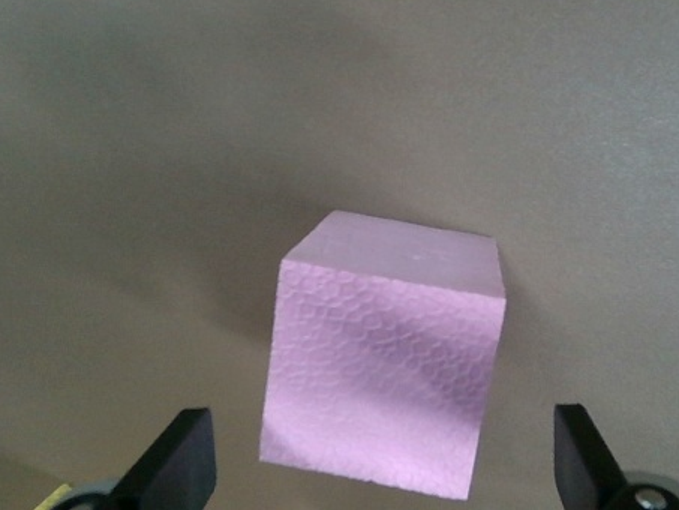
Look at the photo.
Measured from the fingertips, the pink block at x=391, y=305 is 4 centimeters away.
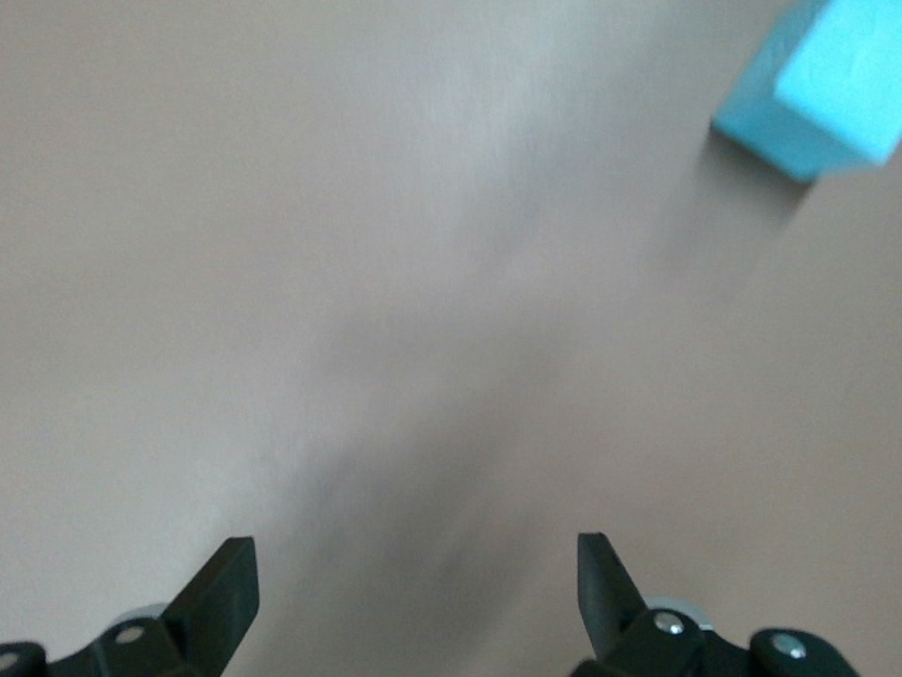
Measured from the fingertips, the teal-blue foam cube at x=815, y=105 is 25 centimeters away.
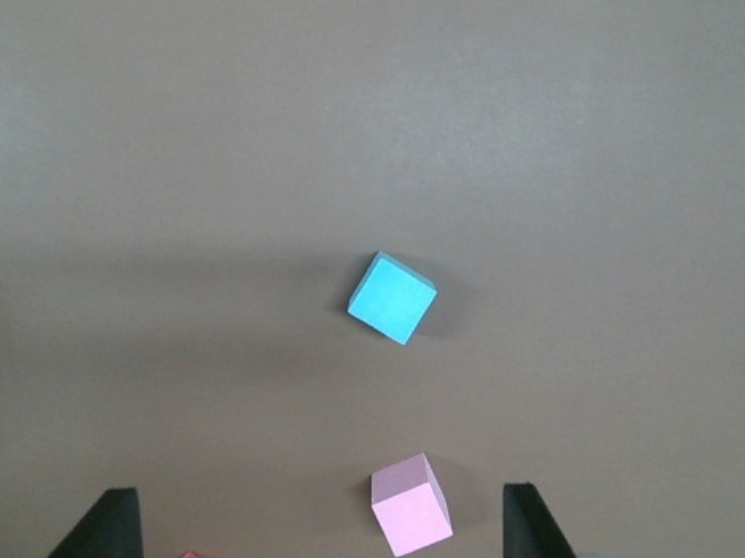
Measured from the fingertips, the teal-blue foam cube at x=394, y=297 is 40 centimeters away.
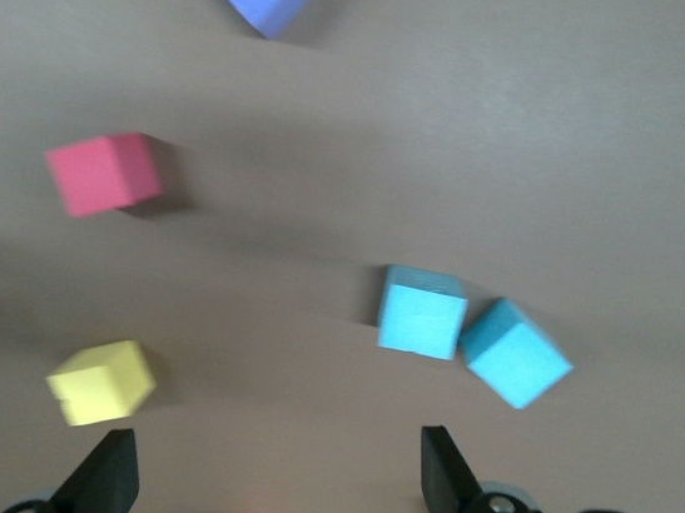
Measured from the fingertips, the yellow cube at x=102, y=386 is 37 centimeters away.
